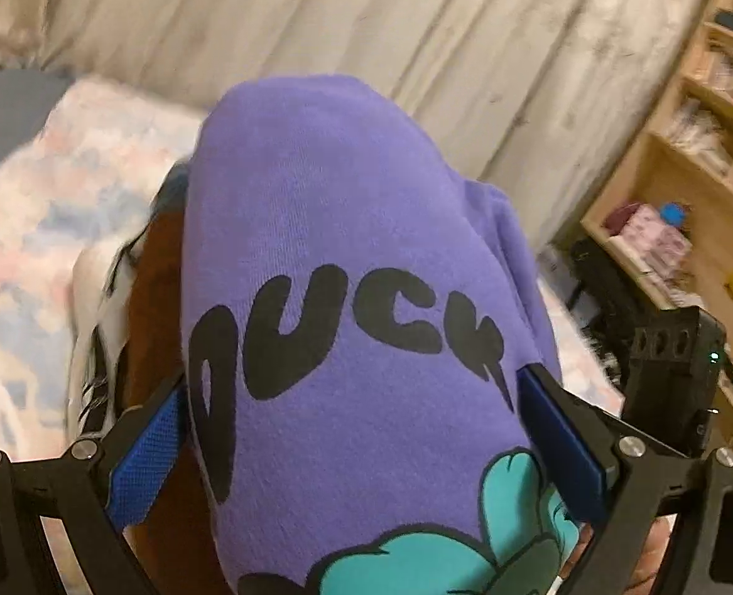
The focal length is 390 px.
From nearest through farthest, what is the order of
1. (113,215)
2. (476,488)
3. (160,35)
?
(476,488) < (113,215) < (160,35)

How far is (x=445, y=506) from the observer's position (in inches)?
3.06

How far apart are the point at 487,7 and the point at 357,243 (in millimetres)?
1384

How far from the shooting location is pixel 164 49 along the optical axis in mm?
861

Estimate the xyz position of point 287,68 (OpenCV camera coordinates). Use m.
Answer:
(-0.248, -0.705, 1.035)

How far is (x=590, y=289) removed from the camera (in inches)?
58.22

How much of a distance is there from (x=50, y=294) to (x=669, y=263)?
186.7cm

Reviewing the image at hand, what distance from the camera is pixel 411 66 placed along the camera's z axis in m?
1.125

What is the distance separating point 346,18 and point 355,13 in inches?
1.30

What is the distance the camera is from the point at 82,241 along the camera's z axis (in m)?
0.443

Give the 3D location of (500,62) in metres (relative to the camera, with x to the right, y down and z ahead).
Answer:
(0.501, -0.844, 1.164)

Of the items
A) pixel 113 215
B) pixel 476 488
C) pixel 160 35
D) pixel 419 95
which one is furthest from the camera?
pixel 419 95

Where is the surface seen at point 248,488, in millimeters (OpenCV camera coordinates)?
(-29, 49, 87)

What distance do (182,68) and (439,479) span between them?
1251mm

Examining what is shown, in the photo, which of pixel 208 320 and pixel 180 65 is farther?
pixel 180 65

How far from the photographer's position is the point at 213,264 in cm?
11.3

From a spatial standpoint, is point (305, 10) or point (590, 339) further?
point (590, 339)

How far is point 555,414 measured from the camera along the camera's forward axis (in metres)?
0.091

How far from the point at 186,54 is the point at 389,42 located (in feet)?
2.124

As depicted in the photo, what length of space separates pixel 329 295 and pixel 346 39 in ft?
3.974

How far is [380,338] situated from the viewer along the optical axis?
0.097m

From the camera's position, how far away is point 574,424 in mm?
84

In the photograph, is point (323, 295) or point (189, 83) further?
point (189, 83)
